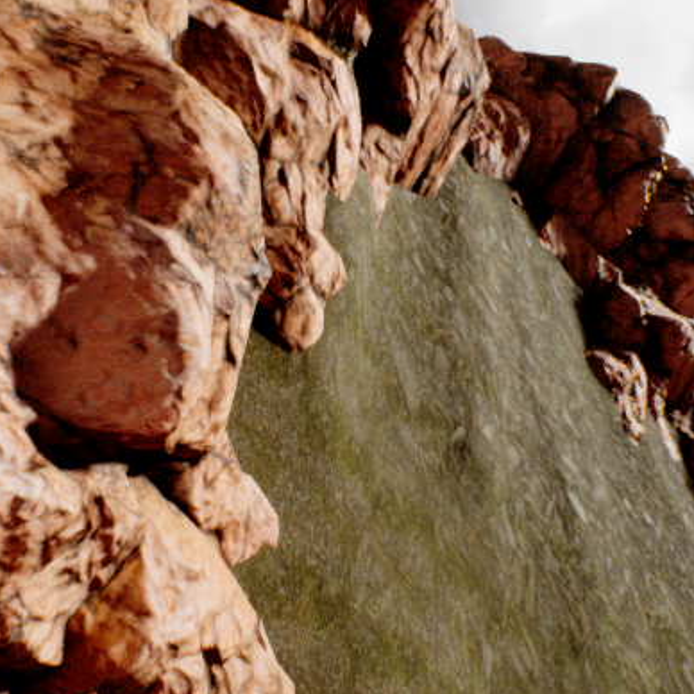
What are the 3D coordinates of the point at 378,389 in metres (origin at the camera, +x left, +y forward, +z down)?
(-0.89, 16.70, 1.20)

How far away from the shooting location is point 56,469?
20.5ft

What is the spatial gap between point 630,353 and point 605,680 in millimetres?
23429

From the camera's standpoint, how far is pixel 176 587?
8.29 m

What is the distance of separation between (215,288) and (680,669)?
27295mm

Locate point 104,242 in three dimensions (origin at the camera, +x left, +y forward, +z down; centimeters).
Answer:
(310, 714, -134)

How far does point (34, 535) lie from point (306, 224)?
10.1 metres

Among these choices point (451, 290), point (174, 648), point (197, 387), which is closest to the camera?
point (197, 387)

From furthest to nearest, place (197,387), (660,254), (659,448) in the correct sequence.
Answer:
(660,254) → (659,448) → (197,387)

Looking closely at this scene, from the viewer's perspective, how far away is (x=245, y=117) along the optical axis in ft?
41.9

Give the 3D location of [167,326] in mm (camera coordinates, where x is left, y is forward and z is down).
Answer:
(2230, 6992, -262)

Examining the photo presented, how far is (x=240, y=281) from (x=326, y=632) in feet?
25.6

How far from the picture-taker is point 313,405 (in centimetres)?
1361

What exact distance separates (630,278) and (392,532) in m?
36.8

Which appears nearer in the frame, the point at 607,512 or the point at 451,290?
the point at 451,290

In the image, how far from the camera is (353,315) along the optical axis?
15.8 meters

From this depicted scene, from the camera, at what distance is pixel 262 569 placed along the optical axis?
11270 millimetres

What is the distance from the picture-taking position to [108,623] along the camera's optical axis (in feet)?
24.7

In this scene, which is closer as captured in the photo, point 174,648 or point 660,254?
point 174,648

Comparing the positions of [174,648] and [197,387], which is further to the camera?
[174,648]

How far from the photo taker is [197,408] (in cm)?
812

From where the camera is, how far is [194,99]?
344 inches

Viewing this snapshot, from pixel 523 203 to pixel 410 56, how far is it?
20530 millimetres
